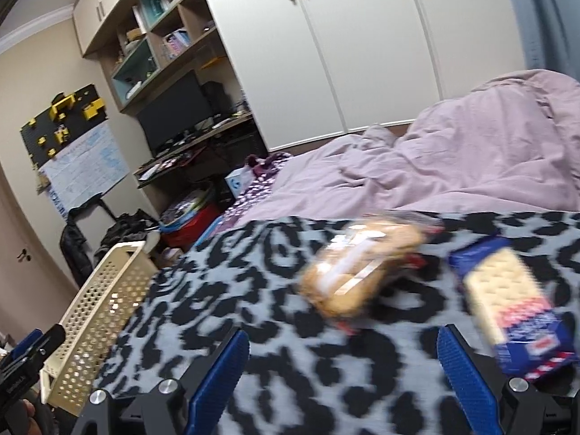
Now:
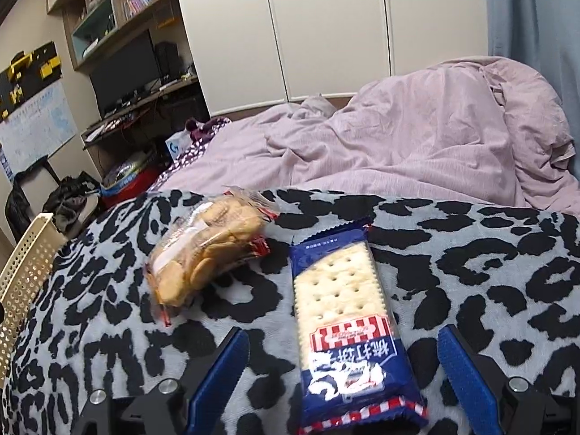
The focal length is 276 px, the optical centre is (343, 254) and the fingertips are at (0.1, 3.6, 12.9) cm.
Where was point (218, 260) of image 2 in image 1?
[386, 272]
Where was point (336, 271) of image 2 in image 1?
[495, 270]
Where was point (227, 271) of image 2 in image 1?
[389, 283]
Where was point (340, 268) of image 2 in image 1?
[498, 267]
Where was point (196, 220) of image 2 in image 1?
[356, 238]
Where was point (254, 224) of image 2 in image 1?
[417, 238]
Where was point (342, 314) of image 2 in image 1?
[513, 299]
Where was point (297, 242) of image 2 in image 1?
[444, 254]
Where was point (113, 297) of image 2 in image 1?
[249, 318]
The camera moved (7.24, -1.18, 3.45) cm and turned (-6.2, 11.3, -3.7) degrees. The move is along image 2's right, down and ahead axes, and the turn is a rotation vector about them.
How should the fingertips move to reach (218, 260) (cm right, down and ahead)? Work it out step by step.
Match in image 1: (386, 272)
Lens distortion: too large to triangulate
Depth ≈ 16.4 cm
Right of the camera ≈ -8.0 cm
Down from the camera ≈ 0.4 cm
From the fingertips = (right, down, depth) − fingertips = (-8.0, 0.4, 16.4) − (0.1, 3.6, 12.9) = (-8.1, -3.2, 3.5) cm
Between the fingers? no
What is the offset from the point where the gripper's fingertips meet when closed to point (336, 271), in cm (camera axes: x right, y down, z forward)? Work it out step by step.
Match in image 1: (495, 270)
Lens distortion: too large to triangulate
Depth ≈ 14.7 cm
Right of the camera = (x − centre x) × depth / focal length = (336 − 343) × 14.7 / 276 = -0.4 cm
Down from the camera = (y − centre y) × depth / focal length = (271 − 254) × 14.7 / 276 = 0.9 cm
From the fingertips = (right, down, depth) − fingertips = (-0.4, 0.9, 14.7) − (0.1, 3.6, 12.9) = (-0.5, -2.7, 1.8) cm
Between the fingers? no
